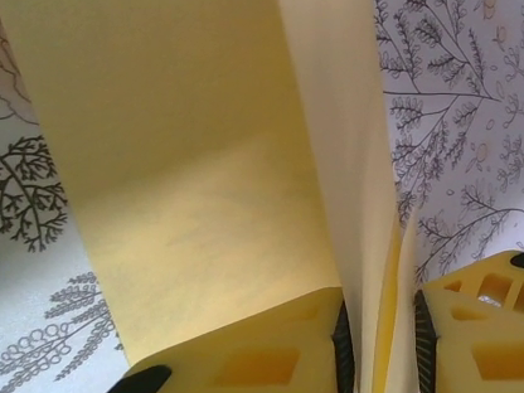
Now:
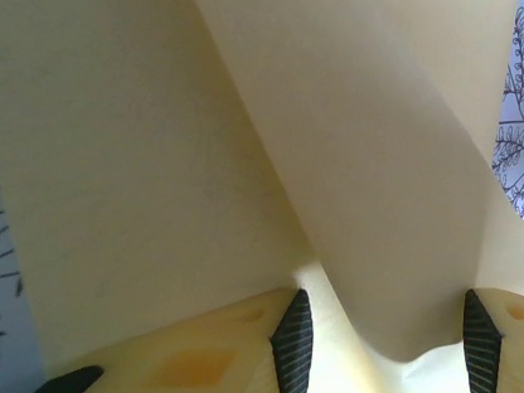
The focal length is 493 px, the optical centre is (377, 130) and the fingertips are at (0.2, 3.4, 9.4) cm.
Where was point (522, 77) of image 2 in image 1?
[411, 60]
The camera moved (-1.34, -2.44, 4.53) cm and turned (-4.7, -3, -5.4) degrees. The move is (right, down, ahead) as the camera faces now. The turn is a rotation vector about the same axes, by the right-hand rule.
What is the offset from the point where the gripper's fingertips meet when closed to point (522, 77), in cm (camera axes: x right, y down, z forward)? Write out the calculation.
Match in image 1: (411, 60)
Lens distortion: small
With the camera's turn undone = (411, 60) rotated by (4.7, 3, 5.4) degrees = (446, 23)
Parallax in x = 446 - 522 = -76 px
Pixels from centre = 446 - 377 = 69 px
Depth = (focal length · move right - pixels from centre · move ahead) / parallax = (493 · (-1.34) - 69 · 4.53) / (-76) = (-660.62 - 312.57) / (-76) = -973.19 / (-76) = 12.8 cm
Right of the camera = (x - centre x) · depth / focal length = (522 - 377) · 12.8 / 493 = 3.8 cm
Down from the camera = (y - centre y) · depth / focal length = (77 - 130) · 12.8 / 493 = -1.4 cm
Offset = (right, down, depth) - fingertips = (3.8, -1.4, 12.8) - (0.2, 3.4, 9.4) = (3.6, -4.8, 3.4) cm
Between the fingers? no
